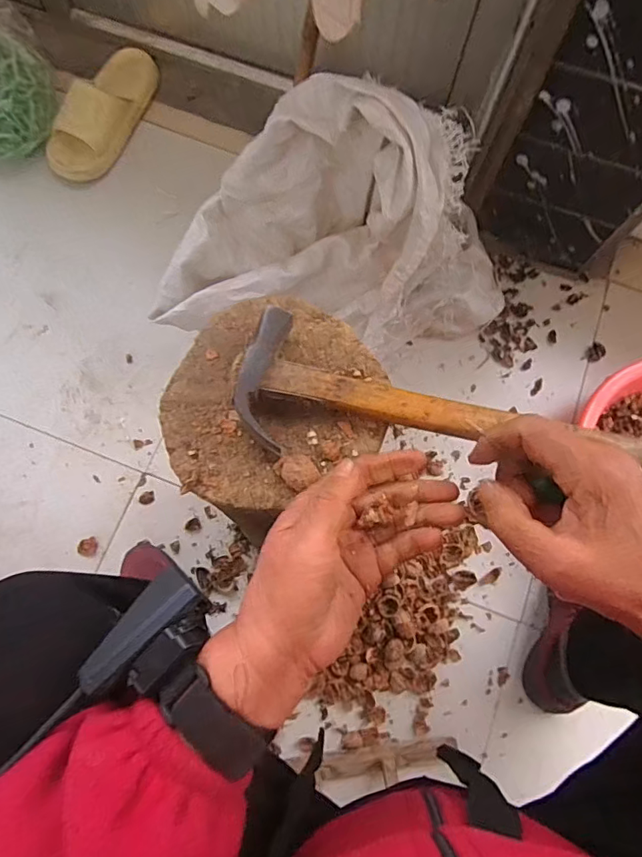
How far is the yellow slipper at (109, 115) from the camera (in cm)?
90.4
